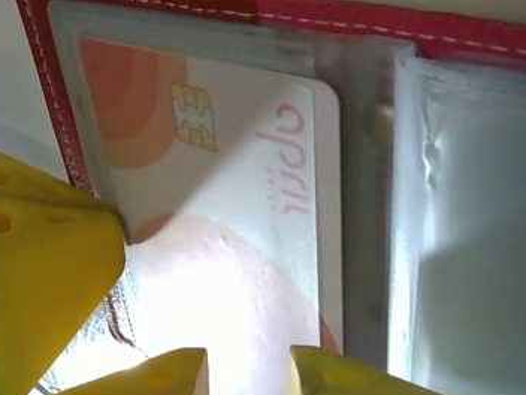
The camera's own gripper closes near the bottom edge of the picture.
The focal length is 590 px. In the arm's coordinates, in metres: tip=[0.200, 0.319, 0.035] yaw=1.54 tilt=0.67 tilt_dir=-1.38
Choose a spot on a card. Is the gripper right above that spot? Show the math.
Card: pixel (218, 154)
Where the gripper would land: (304, 315)
Error right in the picture ≈ -0.020 m
Error up in the picture ≈ 0.026 m
Picture right, in the arm's axes = (cos(yaw), sin(yaw)) = (cos(1.54), sin(1.54)) = (0.031, 1.000)
Picture up, in the arm's axes = (-sin(yaw), cos(yaw)) = (-1.000, 0.031)
Move = error right · picture right + error up · picture up = -0.020 · (0.031, 1.000) + 0.026 · (-1.000, 0.031) = (-0.027, -0.019) m
Goal = tip + move = (0.200, 0.319) + (-0.027, -0.019) = (0.173, 0.300) m
Length of the move = √((-0.027)² + (-0.019)²) = 0.033 m
Lined up (within 0.02 m)? 0.033 ≥ 0.02, so no
